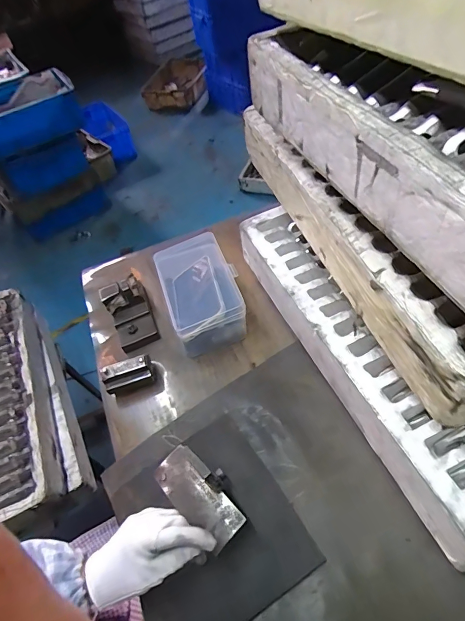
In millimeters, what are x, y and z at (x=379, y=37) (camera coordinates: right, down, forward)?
(118, -218, 313)

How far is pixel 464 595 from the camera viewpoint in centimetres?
40.0

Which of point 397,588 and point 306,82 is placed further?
point 397,588

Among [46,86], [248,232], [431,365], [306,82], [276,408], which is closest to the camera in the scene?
[431,365]

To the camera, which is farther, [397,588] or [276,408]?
[276,408]

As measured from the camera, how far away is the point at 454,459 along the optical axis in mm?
398

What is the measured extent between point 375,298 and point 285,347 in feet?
0.781

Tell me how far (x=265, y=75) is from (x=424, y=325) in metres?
0.336

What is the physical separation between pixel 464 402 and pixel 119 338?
0.515 metres

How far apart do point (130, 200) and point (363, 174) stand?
231.2 centimetres

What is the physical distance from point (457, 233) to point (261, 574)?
0.403 meters

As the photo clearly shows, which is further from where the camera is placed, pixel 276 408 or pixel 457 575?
pixel 276 408

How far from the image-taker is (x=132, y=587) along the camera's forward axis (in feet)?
1.282

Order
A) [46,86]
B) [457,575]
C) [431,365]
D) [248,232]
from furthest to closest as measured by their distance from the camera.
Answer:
1. [46,86]
2. [248,232]
3. [457,575]
4. [431,365]

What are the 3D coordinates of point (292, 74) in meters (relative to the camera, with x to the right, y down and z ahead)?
(0.060, -0.234, 0.389)

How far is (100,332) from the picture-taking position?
698 mm

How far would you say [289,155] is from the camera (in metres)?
0.535

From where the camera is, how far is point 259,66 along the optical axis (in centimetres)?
45.6

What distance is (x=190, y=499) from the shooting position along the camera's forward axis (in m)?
0.444

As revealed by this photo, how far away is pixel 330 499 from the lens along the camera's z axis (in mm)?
472

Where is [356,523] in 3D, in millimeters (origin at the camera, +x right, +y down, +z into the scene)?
(143, 245, 451)

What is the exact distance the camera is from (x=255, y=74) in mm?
475

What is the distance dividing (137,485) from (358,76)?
556 millimetres
